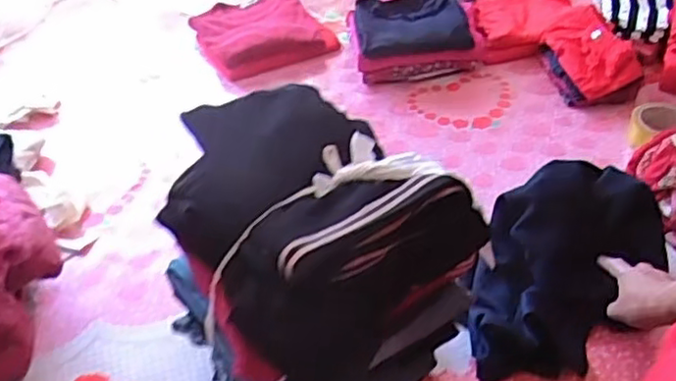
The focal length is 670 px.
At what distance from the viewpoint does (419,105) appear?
1257 millimetres

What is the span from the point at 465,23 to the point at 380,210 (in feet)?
2.80

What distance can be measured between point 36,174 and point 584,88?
963mm

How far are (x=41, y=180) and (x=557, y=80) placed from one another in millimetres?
942

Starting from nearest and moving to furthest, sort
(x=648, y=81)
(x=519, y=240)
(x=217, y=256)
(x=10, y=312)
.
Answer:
(x=217, y=256) < (x=10, y=312) < (x=519, y=240) < (x=648, y=81)

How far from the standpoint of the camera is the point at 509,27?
1355 mm

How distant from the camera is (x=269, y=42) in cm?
132.2

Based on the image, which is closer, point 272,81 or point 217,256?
point 217,256

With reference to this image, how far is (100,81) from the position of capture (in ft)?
4.45

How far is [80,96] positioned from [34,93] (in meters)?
0.08

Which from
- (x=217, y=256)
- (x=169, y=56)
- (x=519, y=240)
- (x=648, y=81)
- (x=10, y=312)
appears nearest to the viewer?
(x=217, y=256)

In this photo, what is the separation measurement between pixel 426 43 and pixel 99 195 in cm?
66.3

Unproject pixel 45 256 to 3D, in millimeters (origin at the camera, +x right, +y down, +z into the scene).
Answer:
(-367, 83, 833)

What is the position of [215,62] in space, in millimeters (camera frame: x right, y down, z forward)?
(-248, -258, 1359)

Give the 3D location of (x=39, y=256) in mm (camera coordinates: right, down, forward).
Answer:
(-371, 82, 826)

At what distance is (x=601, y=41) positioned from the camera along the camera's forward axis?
3.992 feet

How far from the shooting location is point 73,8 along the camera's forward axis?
1.56 metres

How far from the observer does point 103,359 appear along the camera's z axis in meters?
0.86

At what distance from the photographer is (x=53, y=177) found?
1.15 m

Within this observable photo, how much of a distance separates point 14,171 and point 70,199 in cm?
11.5

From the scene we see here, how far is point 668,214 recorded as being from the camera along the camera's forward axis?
3.187 feet

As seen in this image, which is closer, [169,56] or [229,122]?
[229,122]

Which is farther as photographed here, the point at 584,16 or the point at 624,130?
the point at 584,16
